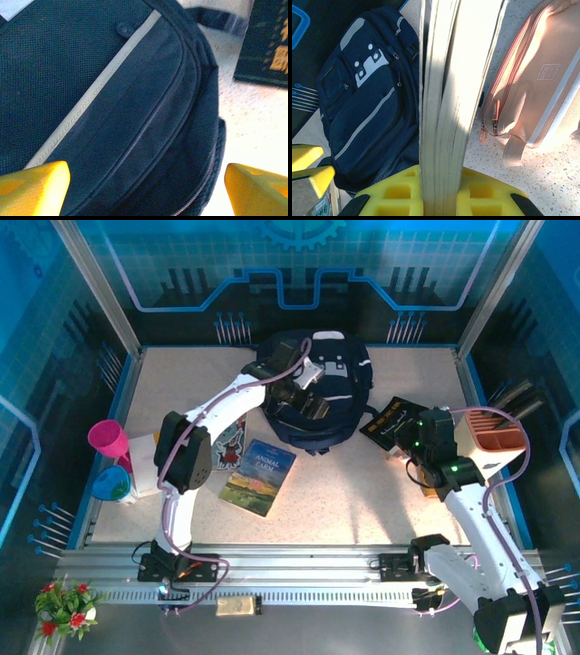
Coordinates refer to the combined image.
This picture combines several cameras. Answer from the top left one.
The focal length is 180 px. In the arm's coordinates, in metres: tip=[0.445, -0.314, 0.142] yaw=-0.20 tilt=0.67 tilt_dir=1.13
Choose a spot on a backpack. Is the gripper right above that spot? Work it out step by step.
Backpack: at (112, 90)
Where the gripper would land: (132, 157)
Offset right in the image ≈ -0.020 m
Offset up in the image ≈ 0.061 m
Image right, in the arm's axes = (cos(yaw), sin(yaw)) = (cos(-0.20), sin(-0.20)) = (0.980, -0.199)
Image up, in the arm's axes = (-sin(yaw), cos(yaw)) = (0.199, 0.980)
Move = offset right × image right + offset up × image up = -0.020 × (0.980, -0.199) + 0.061 × (0.199, 0.980) = (-0.007, 0.064) m
New position = tip + move = (0.445, -0.314) + (-0.007, 0.064) = (0.438, -0.250) m
Distance to move = √((-0.007)² + 0.064²) = 0.064 m
Lined up (within 0.02 m)? 0.064 ≥ 0.02, so no
